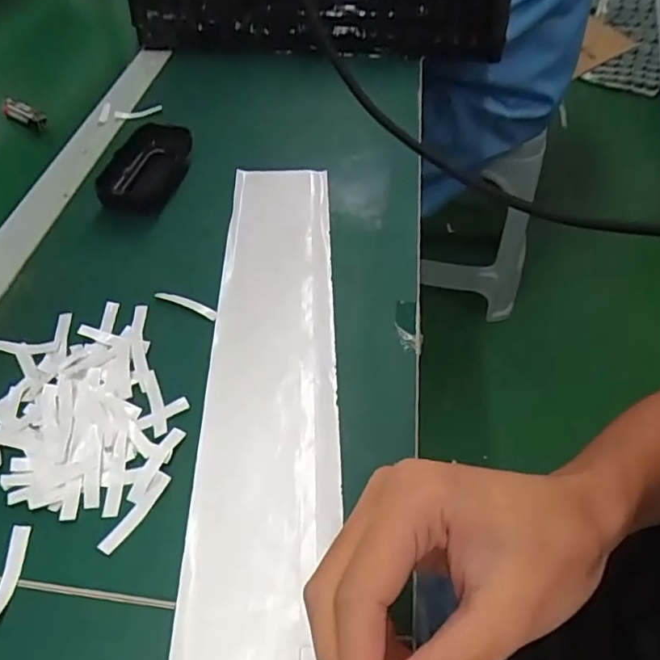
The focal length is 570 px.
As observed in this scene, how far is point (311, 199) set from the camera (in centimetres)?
49.1

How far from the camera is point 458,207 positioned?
1.55 meters

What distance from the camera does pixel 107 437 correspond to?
1.030ft

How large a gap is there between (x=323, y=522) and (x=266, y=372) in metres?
0.10

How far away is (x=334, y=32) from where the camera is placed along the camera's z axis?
0.67 metres

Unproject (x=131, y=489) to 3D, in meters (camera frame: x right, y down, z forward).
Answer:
(-0.108, 0.086, 0.301)

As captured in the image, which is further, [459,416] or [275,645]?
[459,416]

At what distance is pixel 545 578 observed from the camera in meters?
0.20

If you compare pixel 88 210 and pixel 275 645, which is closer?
pixel 275 645

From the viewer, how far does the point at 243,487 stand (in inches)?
11.91

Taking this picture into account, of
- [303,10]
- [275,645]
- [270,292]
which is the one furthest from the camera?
[303,10]

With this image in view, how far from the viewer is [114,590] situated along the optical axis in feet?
0.87

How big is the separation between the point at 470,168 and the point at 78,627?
1.09 m

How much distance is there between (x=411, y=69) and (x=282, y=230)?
36.3cm

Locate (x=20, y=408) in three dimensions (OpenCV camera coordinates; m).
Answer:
(-0.184, 0.047, 0.330)

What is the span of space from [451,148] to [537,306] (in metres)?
0.55

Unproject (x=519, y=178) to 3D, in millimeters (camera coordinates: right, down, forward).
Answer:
(414, -333, 1301)

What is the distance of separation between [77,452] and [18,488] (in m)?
0.03

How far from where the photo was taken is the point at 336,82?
28.13 inches

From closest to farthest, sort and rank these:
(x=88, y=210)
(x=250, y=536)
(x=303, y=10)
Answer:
(x=250, y=536)
(x=88, y=210)
(x=303, y=10)

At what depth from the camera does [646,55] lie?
2.40m
